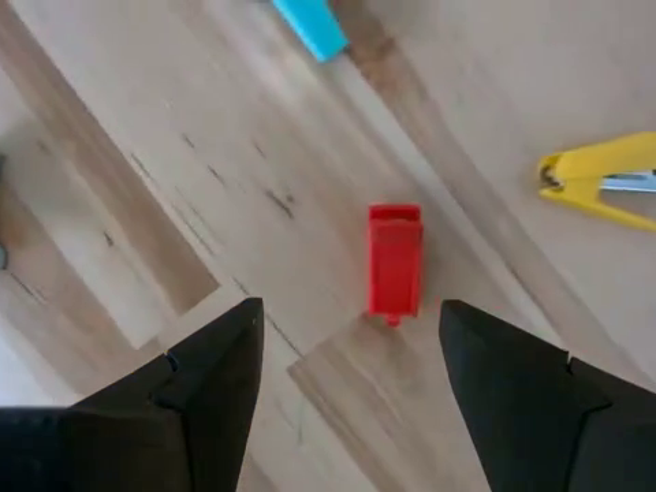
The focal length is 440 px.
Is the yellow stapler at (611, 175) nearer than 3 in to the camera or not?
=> nope
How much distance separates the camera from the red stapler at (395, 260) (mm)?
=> 146 mm
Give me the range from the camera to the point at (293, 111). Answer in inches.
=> 6.5 in
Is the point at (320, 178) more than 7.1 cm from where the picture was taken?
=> yep
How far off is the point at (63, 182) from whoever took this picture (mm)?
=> 175 mm
